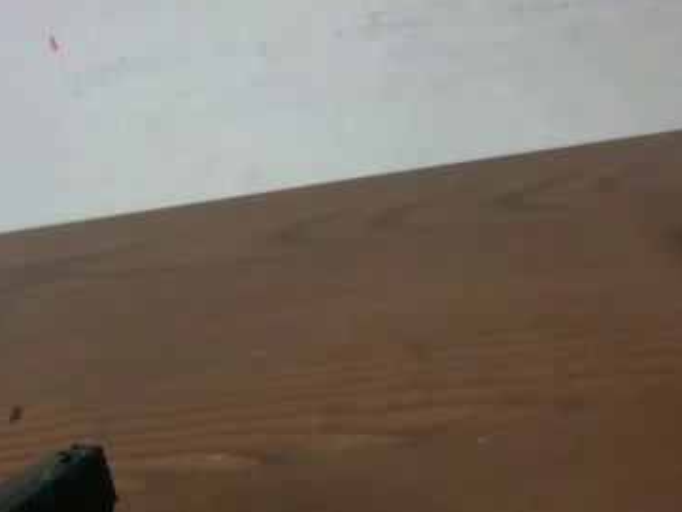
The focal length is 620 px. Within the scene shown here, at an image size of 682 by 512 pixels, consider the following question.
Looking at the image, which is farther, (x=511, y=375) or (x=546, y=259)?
(x=546, y=259)

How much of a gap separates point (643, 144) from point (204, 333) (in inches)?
18.01

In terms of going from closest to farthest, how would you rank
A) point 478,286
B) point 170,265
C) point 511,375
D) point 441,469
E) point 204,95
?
point 441,469, point 511,375, point 478,286, point 170,265, point 204,95

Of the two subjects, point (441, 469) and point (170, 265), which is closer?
point (441, 469)

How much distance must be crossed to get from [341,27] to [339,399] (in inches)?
13.60

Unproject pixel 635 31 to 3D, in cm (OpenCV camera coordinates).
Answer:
(27.9, -21.3, 55.7)

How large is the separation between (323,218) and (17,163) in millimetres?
297

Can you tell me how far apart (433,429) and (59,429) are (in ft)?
0.726

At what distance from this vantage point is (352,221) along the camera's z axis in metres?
0.545

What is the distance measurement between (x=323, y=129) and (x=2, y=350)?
1.069 feet

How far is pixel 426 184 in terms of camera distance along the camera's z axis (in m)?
0.587

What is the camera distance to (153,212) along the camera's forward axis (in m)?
0.624

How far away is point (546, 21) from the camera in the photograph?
1.808 feet

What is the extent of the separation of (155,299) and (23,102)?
0.241 metres

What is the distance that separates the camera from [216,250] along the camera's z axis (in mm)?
538

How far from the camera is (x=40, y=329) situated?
1.551 feet

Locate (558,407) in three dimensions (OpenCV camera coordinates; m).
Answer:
(0.118, 0.082, 0.323)

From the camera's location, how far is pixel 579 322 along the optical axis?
38.0cm

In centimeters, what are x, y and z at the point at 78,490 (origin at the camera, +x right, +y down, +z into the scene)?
(-3.7, 3.3, 9.0)

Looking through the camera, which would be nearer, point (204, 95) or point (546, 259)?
point (546, 259)

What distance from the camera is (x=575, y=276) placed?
1.386 feet

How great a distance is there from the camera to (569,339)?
1.206ft

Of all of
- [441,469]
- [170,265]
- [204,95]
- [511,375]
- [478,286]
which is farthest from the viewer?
[204,95]
